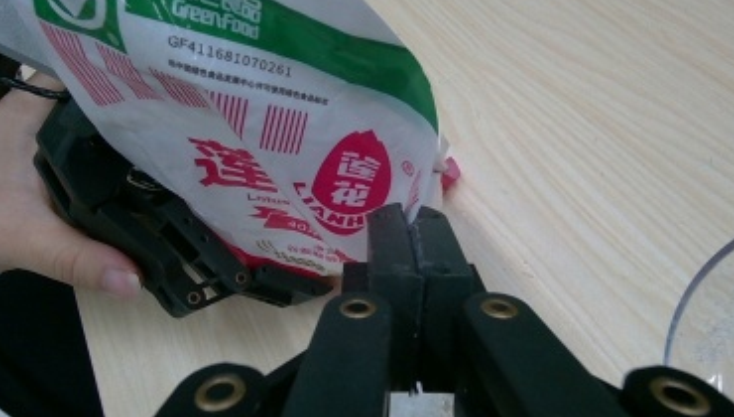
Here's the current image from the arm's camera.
Operator: Which object lies further away from the lens, the spot at pixel (284,199) or the spot at pixel (719,207)?
Robot: The spot at pixel (719,207).
Operator: Which object lies further away from the lens, the spot at pixel (219,328) or the spot at pixel (729,74)?
Robot: The spot at pixel (729,74).
Operator: Which object lies further away from the lens, the spot at pixel (306,88) or the spot at pixel (534,191)?
Robot: The spot at pixel (534,191).
Operator: What's the distance to the spot at pixel (159,211) from the camera position in millimetres?
Robot: Approx. 177 mm.
